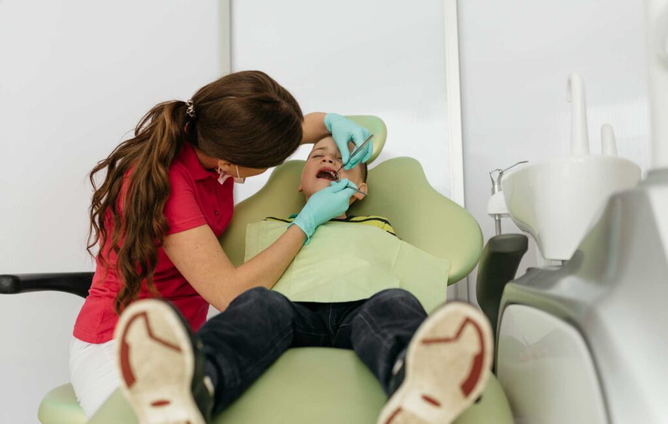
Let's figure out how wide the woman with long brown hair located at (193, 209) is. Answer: 0.42 m
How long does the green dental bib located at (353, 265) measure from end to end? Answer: 0.44 m
